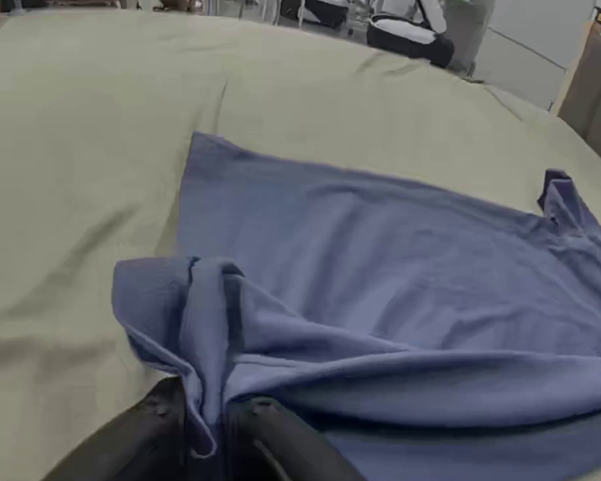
pixel x=426, y=59 further from lens than pixel x=66, y=155
A: Yes
B: No
Answer: A
What's the 3D distance pixel x=297, y=476 to pixel x=392, y=59?
A: 61.5cm
B: 96.9cm
C: 152.6cm
D: 240.3cm
Answer: B
how far is pixel x=87, y=167 from pixel x=426, y=59 in real life
A: 65.1cm
B: 138.4cm
C: 294.6cm
Answer: C
How far off is pixel x=392, y=59 from whoever took this picture?
A: 86.4cm
B: 40.4cm
Answer: A
